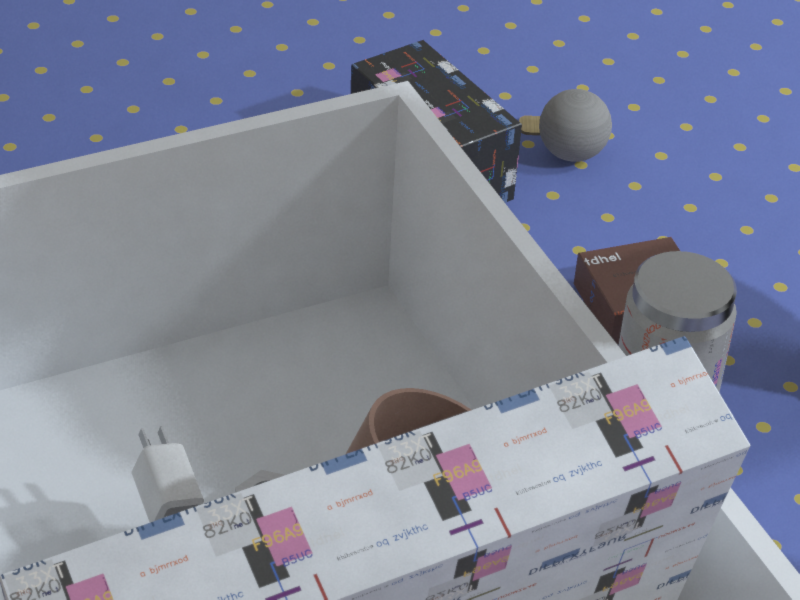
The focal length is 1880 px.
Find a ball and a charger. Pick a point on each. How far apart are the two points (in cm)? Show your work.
Ball: at (575, 125), depth ~ 144.1 cm
Charger: at (165, 478), depth ~ 111.1 cm
Difference in the image plane ~ 36.4 cm
Depth difference = 144.1 - 111.1 = 33.0 cm
Total distance = sqrt(difference in the image plane**2 + depth difference**2) = sqrt(36.4**2 + 33.0**2) = 49.1 cm
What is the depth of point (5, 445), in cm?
121.8
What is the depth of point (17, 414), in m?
1.239
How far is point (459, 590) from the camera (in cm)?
80.8
